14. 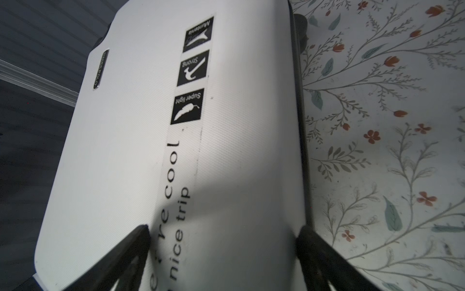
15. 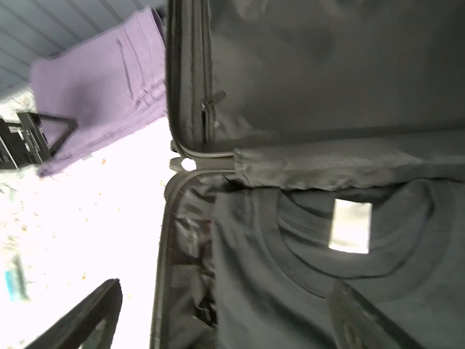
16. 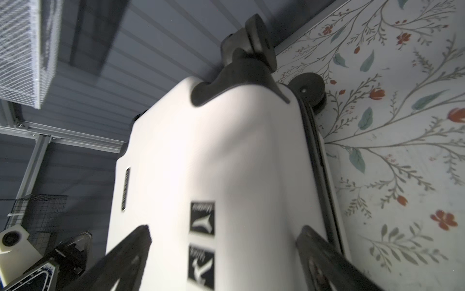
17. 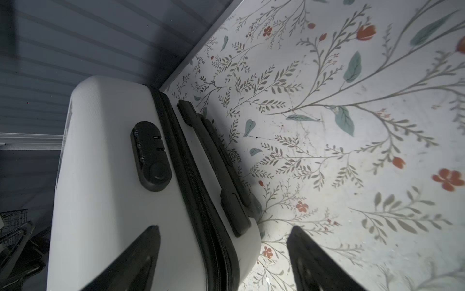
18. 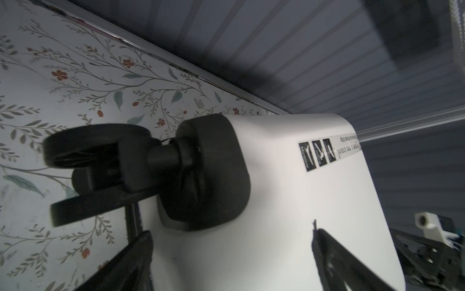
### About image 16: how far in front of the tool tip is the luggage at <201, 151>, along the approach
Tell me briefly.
5.9 centimetres more.

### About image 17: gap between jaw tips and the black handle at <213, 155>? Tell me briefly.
14.4 centimetres from the fingertips.

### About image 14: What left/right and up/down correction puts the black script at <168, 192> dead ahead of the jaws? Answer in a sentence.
It needs 3.3 centimetres left and 1.6 centimetres up.

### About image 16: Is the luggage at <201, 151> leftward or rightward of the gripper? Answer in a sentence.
I'm going with left.

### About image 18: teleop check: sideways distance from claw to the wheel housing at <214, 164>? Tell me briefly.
About 1.1 centimetres left, I think.

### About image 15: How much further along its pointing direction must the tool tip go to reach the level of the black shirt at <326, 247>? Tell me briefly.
Approx. 9.2 centimetres.

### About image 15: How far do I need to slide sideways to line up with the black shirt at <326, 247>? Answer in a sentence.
I'd say 10.2 centimetres right.

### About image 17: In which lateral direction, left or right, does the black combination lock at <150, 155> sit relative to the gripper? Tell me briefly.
From what I can see, left.

